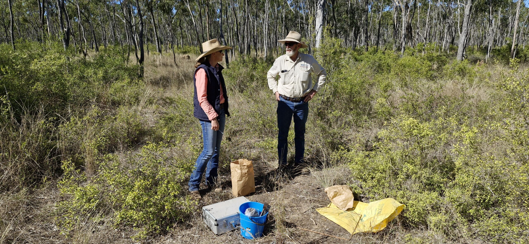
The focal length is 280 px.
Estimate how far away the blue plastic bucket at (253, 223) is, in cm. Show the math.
Opposite edges: (251, 201), (251, 239)
Actual size ≈ 35.0 cm
Size in the image = 239 − 201 = 38 px
Depth = focal length × actual size / size in the image = 280 × 35.0 / 38 = 257.9 cm
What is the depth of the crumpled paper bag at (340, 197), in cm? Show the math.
Opposite edges: (327, 195), (353, 195)
Actual size ≈ 28.8 cm
Size in the image = 353 − 327 = 26 px
Depth = focal length × actual size / size in the image = 280 × 28.8 / 26 = 310.2 cm
